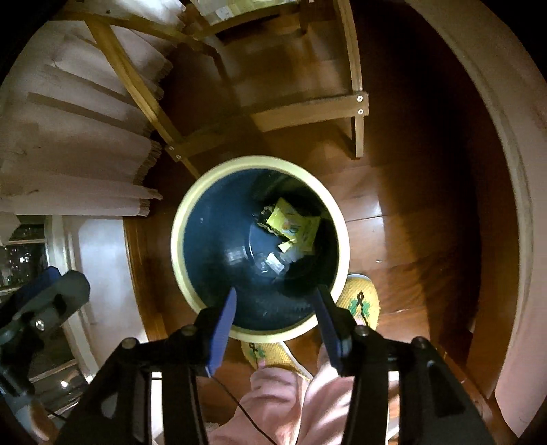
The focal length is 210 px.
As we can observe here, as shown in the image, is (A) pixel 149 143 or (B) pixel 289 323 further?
(A) pixel 149 143

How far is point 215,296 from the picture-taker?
0.320m

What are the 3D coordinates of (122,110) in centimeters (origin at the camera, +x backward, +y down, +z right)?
(-37.1, -33.5, -40.5)

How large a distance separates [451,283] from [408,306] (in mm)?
141

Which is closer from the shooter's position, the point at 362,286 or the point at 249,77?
the point at 362,286

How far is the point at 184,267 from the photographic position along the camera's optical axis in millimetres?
285

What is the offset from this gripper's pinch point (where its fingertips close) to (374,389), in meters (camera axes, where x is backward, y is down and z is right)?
(0.083, 0.011, 0.030)

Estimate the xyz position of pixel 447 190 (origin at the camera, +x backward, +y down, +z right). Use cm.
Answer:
(-38.2, -11.2, 43.5)

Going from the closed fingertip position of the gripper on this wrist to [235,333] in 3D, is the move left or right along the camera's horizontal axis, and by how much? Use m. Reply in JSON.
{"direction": "left", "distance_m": 0.054}

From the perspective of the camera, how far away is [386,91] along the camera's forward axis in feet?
1.323

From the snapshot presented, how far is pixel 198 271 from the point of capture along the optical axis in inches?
12.36

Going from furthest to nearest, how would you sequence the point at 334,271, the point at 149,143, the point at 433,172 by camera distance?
the point at 149,143 > the point at 433,172 > the point at 334,271

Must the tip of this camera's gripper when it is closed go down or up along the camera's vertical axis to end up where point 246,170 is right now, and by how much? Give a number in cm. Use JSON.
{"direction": "up", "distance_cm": 12.2}

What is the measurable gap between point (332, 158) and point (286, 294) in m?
0.320

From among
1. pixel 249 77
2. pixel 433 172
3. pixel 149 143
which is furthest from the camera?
pixel 249 77

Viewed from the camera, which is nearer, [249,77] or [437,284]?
[437,284]

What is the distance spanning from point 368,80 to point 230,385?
3.392 ft

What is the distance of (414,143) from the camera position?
1.306 ft

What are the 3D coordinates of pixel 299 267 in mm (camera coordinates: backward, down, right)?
(-459, 70, 57)

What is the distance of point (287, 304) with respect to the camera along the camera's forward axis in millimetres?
352

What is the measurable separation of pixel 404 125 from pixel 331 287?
1.515 feet

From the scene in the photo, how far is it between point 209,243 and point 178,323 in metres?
0.407

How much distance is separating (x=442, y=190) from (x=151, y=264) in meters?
0.869

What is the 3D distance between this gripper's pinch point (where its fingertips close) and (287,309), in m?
0.219

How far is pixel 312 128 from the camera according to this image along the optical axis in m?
0.457

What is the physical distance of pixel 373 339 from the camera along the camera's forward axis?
0.226ft

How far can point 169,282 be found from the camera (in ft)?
1.909
